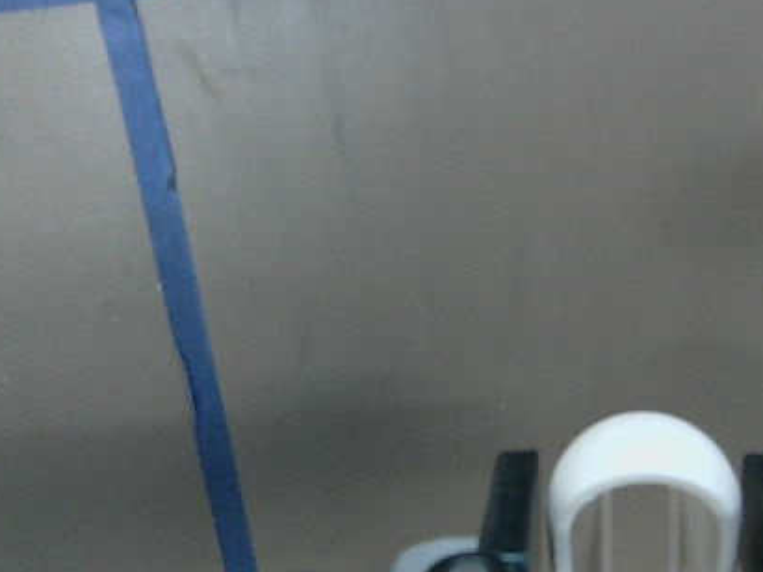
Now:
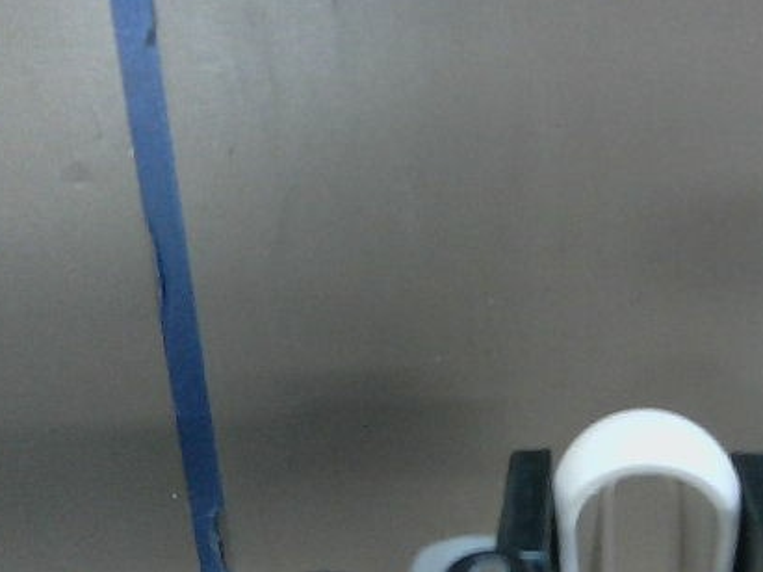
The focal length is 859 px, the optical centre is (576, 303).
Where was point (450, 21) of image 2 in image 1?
[450, 153]
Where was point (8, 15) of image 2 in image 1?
[37, 169]
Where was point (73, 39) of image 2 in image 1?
[98, 188]
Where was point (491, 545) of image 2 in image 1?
on the gripper
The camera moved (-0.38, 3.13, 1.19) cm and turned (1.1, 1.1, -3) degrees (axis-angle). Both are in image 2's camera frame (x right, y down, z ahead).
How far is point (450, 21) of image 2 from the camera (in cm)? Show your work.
In image 1: (450, 153)
Lens distortion: small
Corrected for the turn = (450, 153) rotated by (-1.1, -1.1, 3) degrees = (441, 163)
Disparity in y = 163 - 21 = 142 px
Pixels from centre = 163 - 303 = -140 px
Depth = (focal length * move down - pixels from centre * move ahead) / disparity = (859 * 3.13 - (-140) * 1.19) / 142 = (2688.67 - (-166.6)) / 142 = 2855.27 / 142 = 20.1 cm
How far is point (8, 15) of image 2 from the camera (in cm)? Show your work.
In image 1: (37, 169)
Lens distortion: small
Corrected for the turn = (37, 169) rotated by (-1.1, -1.1, 3) degrees = (23, 156)
Disparity in y = 156 - 15 = 141 px
Pixels from centre = 156 - 303 = -147 px
Depth = (focal length * move down - pixels from centre * move ahead) / disparity = (859 * 3.13 - (-147) * 1.19) / 141 = (2688.67 - (-174.93)) / 141 = 2863.6 / 141 = 20.3 cm
